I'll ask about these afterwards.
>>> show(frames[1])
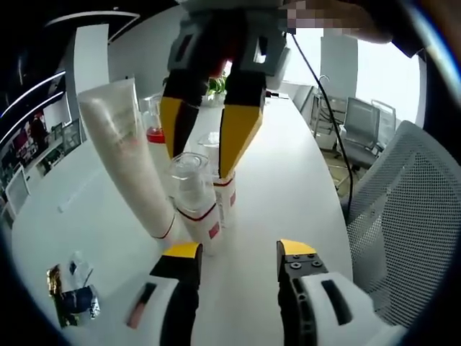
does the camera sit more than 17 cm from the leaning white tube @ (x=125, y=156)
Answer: No.
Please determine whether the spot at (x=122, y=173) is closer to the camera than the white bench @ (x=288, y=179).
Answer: Yes.
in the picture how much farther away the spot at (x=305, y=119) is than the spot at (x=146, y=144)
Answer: 184.0 cm.
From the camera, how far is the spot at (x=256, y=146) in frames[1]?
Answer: 37.8 cm.
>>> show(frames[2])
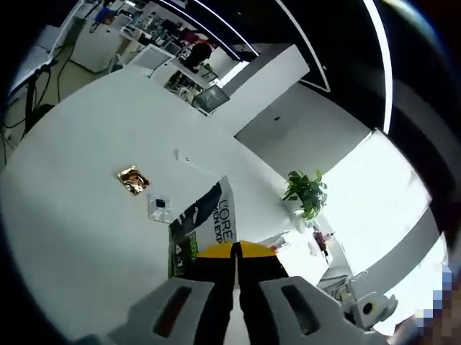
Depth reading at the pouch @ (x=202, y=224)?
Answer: 14.2 cm.
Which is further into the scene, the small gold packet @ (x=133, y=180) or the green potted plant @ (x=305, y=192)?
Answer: The green potted plant.
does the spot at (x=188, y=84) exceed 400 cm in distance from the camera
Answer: No.
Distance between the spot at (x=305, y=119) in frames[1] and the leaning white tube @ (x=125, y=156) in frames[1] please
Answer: 232.1 cm.
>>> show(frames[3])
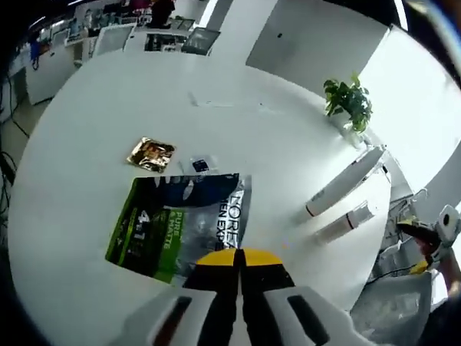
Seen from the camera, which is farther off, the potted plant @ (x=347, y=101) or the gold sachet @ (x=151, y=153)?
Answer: The potted plant.
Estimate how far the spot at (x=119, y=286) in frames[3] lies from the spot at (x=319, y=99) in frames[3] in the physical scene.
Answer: 160.3 cm.
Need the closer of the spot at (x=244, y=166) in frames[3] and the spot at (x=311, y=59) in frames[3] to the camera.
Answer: The spot at (x=244, y=166) in frames[3].
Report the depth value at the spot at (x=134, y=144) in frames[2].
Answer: 34.9 cm.
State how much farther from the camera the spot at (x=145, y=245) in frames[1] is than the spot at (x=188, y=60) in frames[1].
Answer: 8.0 cm.
